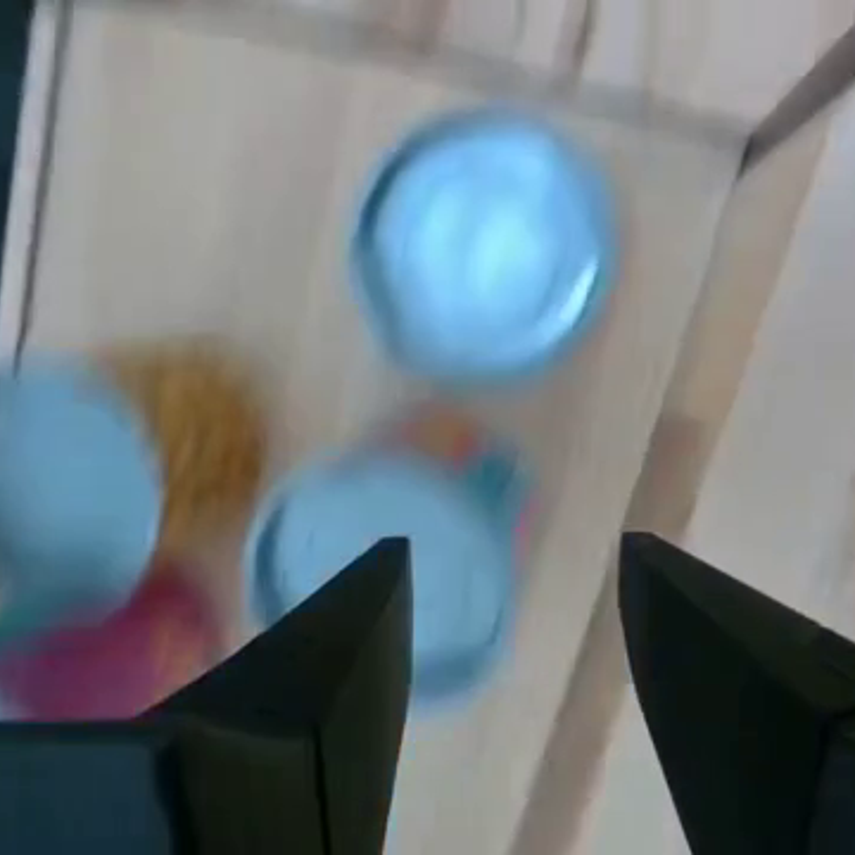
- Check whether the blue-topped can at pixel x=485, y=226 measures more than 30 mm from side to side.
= yes
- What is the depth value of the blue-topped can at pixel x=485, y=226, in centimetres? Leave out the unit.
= 18.2
